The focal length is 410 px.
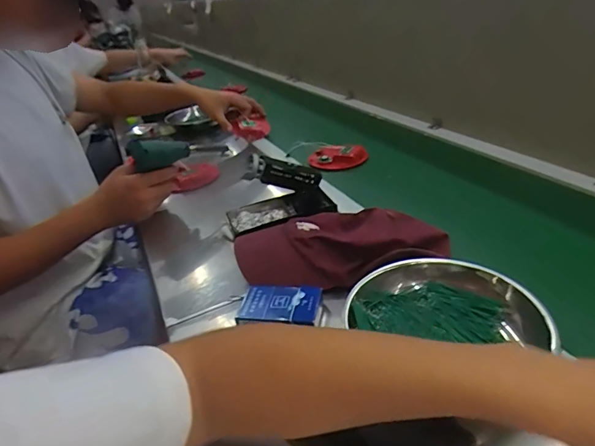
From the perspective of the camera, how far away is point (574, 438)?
21.5 centimetres

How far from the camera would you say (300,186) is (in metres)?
0.663

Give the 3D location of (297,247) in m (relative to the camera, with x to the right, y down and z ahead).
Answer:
(0.000, 0.031, 0.513)

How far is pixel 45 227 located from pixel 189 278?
10.54 inches

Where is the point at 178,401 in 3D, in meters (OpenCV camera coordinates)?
(-0.073, 0.110, 0.252)

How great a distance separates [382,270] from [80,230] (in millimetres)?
543

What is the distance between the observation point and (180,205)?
1.203m

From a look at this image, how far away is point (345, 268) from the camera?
0.499m

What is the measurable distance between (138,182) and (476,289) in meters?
0.554

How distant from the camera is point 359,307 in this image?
0.439 metres

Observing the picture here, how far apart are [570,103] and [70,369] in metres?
1.289

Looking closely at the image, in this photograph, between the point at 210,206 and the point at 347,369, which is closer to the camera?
the point at 347,369

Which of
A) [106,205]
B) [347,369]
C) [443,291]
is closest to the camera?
[347,369]

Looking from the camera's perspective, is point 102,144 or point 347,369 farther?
point 102,144

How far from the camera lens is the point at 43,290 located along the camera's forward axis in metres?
0.836

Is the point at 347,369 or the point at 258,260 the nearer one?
the point at 347,369

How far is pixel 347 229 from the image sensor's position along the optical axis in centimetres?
53.4

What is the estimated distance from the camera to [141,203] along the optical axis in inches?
28.06

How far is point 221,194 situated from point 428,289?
79.7cm

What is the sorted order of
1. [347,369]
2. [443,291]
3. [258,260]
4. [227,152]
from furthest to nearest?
1. [227,152]
2. [258,260]
3. [443,291]
4. [347,369]

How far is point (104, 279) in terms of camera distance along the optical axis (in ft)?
2.812

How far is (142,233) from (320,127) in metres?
1.079

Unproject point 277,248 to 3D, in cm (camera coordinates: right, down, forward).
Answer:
(-2.6, 3.2, 52.1)
